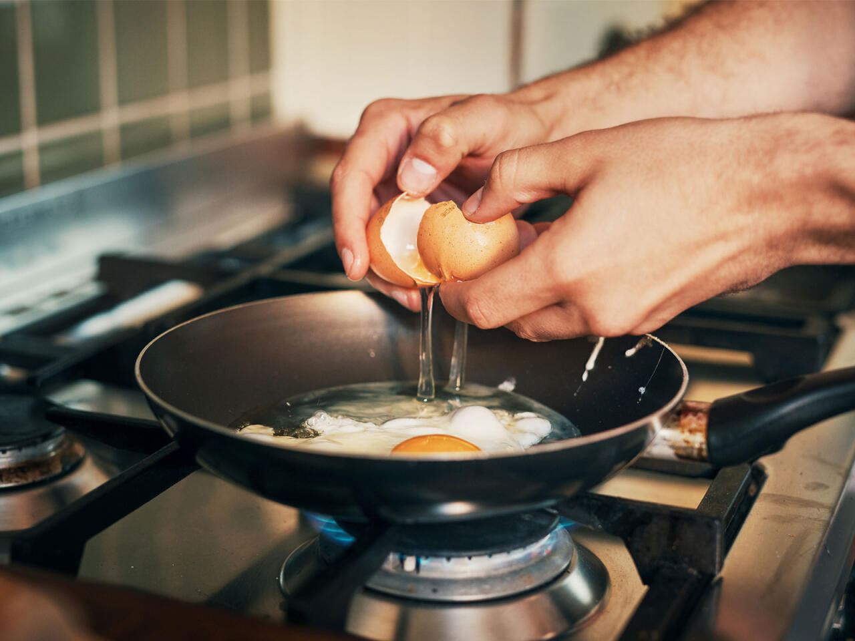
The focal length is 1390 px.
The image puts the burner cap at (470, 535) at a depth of 593mm.
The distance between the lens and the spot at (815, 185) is 612mm.
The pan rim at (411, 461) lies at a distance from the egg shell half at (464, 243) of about 163mm.
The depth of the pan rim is 527mm.
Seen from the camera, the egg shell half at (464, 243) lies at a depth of 660mm.
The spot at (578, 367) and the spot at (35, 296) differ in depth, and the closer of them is the spot at (578, 367).
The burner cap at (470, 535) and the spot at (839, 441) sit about 234mm from each other.
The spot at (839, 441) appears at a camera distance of 720mm.
